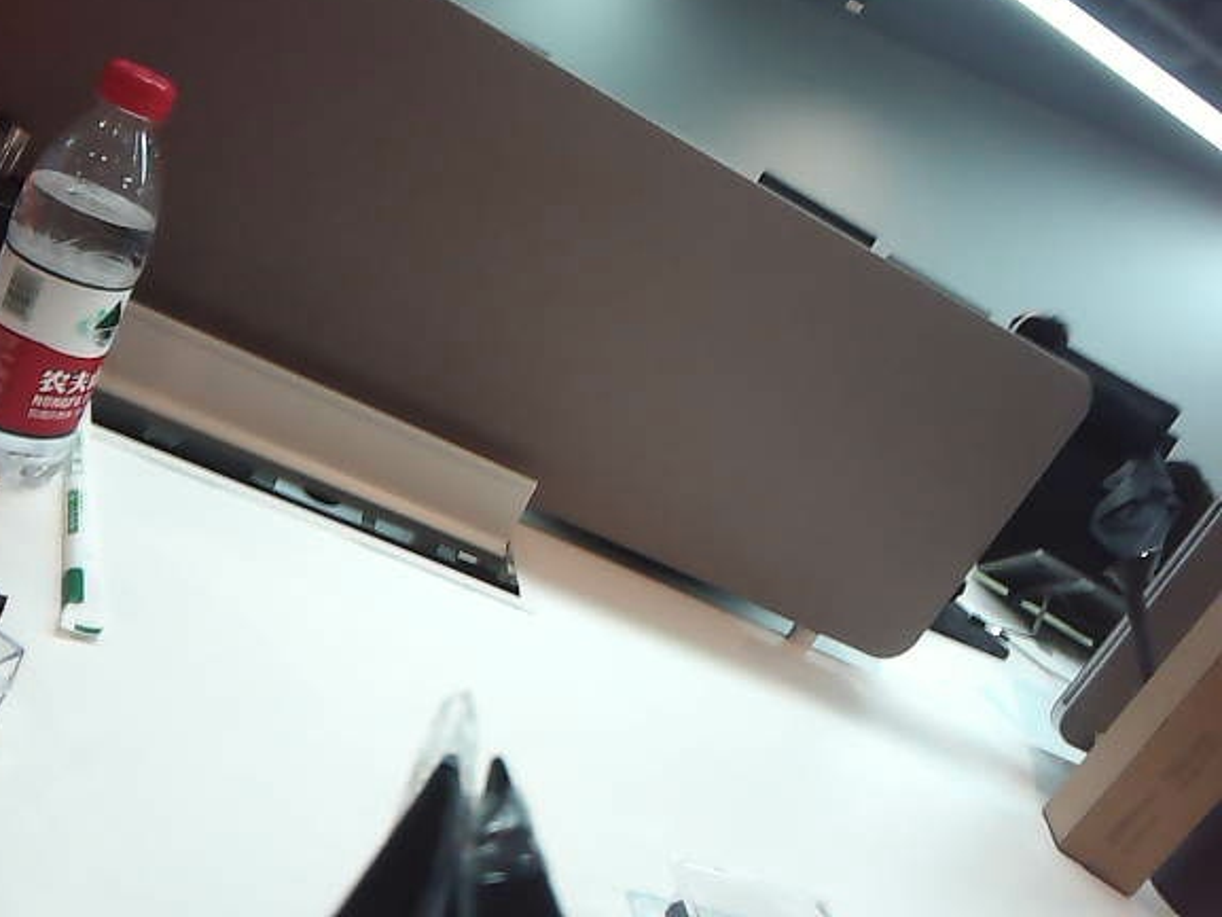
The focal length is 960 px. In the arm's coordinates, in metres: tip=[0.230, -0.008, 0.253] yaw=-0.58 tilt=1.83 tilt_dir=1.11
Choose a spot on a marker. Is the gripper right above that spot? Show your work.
Marker: pixel (81, 587)
Where the gripper would land: below the image
Gap right in the image: about -0.143 m
Gap up in the image: about 0.345 m
Image right, in the arm's axes = (cos(yaw), sin(yaw)) = (cos(-0.58), sin(-0.58)) = (0.836, -0.548)
Image up, in the arm's axes = (-sin(yaw), cos(yaw)) = (0.548, 0.836)
Move = gap right * image right + gap up * image up = -0.143 * (0.836, -0.548) + 0.345 * (0.548, 0.836) = (0.070, 0.367) m
Goal = tip + move = (0.230, -0.008) + (0.070, 0.367) = (0.300, 0.359) m
Distance to move = sqrt(0.070^2 + 0.367^2) = 0.374 m
Lined up (within 0.02 m)? 0.374 >= 0.02, so no
